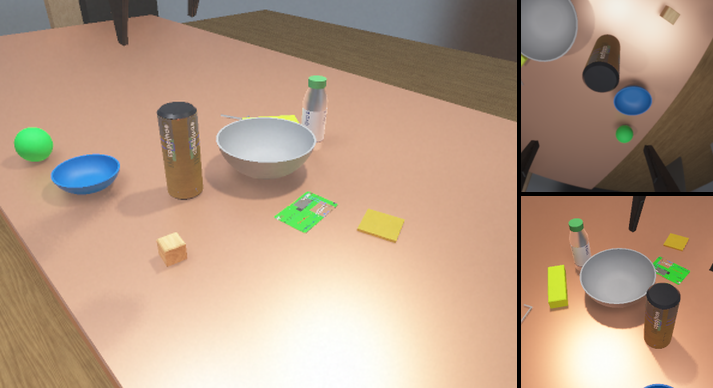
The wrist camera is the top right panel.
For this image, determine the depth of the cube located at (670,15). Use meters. 0.23
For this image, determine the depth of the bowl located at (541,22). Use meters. 0.26
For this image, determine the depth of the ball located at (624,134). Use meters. 0.43
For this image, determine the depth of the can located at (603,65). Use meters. 0.19
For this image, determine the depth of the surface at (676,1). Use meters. 0.23
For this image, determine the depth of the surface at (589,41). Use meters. 0.30
